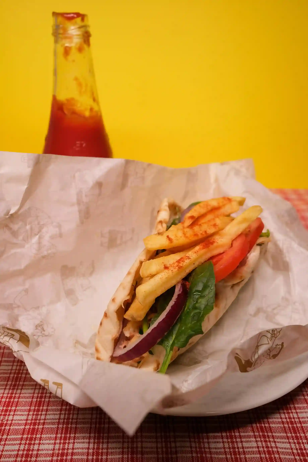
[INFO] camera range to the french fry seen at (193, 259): 0.363 m
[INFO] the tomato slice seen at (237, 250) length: 0.060 m
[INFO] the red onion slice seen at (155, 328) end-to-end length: 0.068 m
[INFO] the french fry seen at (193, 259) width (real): 0.012 m
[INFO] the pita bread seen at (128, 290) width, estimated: 0.079 m
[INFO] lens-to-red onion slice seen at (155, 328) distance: 0.342 m
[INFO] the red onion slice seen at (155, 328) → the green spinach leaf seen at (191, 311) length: 0.030 m
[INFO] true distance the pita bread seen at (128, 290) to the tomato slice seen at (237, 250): 0.092 m
